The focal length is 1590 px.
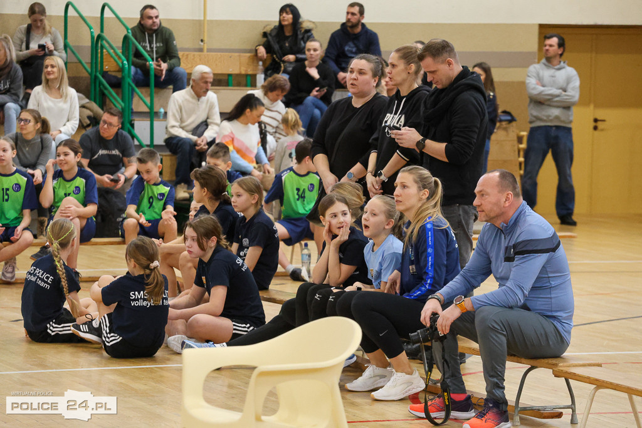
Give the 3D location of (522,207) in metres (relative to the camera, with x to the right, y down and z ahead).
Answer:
(0.87, -0.03, 6.85)

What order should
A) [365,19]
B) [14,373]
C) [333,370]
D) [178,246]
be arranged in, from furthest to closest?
[365,19]
[178,246]
[14,373]
[333,370]

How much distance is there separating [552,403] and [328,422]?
252cm

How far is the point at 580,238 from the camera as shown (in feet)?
61.1

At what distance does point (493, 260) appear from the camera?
704 cm

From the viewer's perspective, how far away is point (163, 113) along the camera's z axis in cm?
1989

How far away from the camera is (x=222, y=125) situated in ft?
53.2

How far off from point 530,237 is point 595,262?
29.0 feet

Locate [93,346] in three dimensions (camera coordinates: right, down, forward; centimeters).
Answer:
(-134, 78, 936)

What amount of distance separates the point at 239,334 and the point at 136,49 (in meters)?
11.3

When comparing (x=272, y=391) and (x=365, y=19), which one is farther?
(x=365, y=19)

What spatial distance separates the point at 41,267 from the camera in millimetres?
9195

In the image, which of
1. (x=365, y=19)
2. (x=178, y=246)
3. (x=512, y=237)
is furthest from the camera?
(x=365, y=19)

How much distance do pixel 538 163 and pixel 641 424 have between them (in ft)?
47.1

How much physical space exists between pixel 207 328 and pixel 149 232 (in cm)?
477

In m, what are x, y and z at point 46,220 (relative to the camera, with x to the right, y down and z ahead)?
(-2.41, 0.06, 14.02)

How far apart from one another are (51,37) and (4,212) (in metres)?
6.27

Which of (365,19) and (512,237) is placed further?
(365,19)

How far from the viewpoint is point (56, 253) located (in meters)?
9.17

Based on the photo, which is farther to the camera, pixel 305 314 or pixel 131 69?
pixel 131 69

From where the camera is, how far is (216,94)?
2009 centimetres

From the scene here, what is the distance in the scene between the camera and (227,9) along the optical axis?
70.9 feet

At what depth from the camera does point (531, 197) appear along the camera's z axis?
20781mm
